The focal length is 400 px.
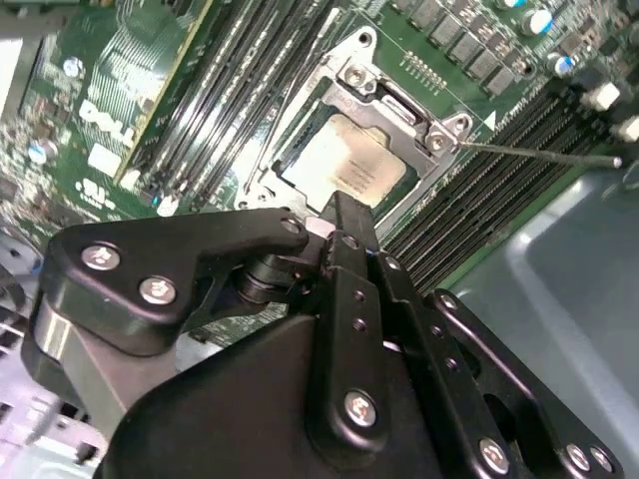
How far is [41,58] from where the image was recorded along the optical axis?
170 mm

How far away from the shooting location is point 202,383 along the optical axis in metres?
0.064

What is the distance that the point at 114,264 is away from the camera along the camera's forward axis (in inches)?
2.85

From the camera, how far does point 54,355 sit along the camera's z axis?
74mm

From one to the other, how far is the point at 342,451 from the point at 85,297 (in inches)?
1.94

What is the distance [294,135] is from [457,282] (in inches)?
4.80

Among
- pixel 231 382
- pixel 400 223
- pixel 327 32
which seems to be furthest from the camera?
pixel 400 223

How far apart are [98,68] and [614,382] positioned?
236 millimetres

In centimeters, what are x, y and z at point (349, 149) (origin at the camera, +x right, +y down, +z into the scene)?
(1.4, -3.9, 17.8)

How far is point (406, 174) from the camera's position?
0.184 m

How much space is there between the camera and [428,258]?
21.2 cm

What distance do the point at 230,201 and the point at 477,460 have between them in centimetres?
16.5

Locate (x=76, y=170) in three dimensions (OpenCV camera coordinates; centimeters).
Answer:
(-12.1, -3.3, 19.6)

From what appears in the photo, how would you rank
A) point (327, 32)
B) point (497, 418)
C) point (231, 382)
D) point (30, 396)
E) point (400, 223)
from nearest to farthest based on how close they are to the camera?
point (231, 382) < point (497, 418) < point (327, 32) < point (400, 223) < point (30, 396)

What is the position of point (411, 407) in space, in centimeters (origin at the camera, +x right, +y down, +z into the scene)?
(1.9, 3.5, 8.1)

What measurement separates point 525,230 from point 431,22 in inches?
4.44

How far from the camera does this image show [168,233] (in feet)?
0.289

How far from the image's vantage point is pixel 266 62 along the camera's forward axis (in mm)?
166

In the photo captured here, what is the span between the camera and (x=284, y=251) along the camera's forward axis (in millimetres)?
111

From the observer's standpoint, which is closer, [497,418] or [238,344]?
[238,344]

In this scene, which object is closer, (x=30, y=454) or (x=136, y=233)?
(x=136, y=233)

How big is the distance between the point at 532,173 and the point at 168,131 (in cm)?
17.1

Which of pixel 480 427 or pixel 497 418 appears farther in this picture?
pixel 497 418
